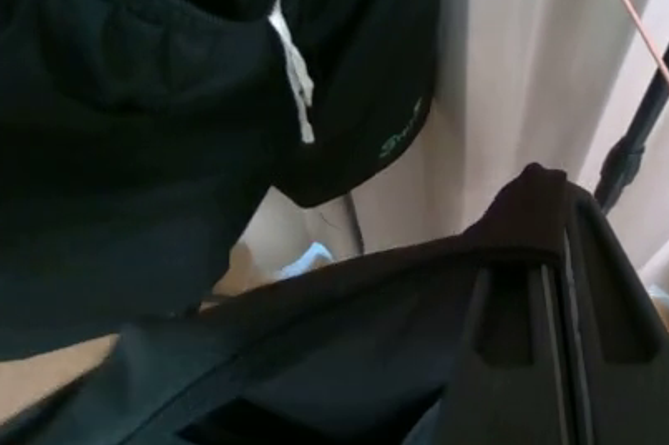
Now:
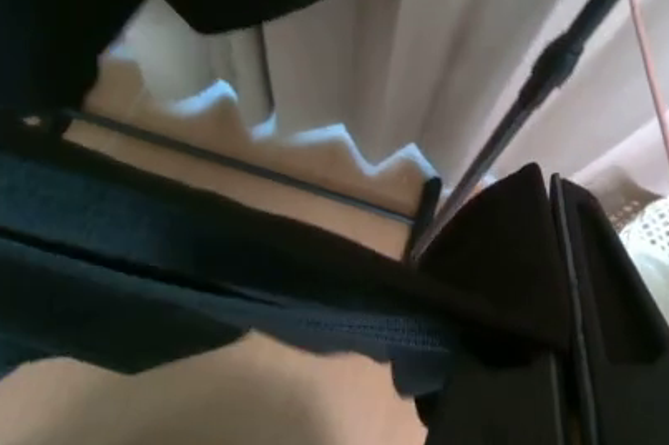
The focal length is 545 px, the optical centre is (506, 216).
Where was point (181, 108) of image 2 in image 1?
[287, 272]
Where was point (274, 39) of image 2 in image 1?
[360, 198]
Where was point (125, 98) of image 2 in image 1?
[240, 277]
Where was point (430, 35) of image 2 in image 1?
[495, 161]
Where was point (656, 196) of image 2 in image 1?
out of view
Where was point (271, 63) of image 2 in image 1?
[360, 219]
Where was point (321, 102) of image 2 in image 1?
[406, 241]
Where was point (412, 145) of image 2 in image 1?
hidden
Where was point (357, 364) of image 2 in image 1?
out of view
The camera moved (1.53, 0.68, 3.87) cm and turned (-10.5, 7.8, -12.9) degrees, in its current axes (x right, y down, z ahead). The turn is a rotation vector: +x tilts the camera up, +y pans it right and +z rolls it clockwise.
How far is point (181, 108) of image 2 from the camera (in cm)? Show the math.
In image 1: (287, 272)
Lens distortion: small
With the camera's turn undone = (287, 272) rotated by (10.5, -7.8, 12.9) degrees = (198, 110)
Shift in x = 198 - 181 = 17 px
Pixels from centre = 198 - 506 = -308 px
Depth = (focal length * move right - pixels from centre * move ahead) / shift = (545 * 1.53 - (-308) * 3.87) / 17 = (833.85 - (-1191.96)) / 17 = 2025.81 / 17 = 119.2 cm
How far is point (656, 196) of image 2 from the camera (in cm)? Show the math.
In image 1: out of view, so can't triangulate
Depth by eye ~ 111.8 cm
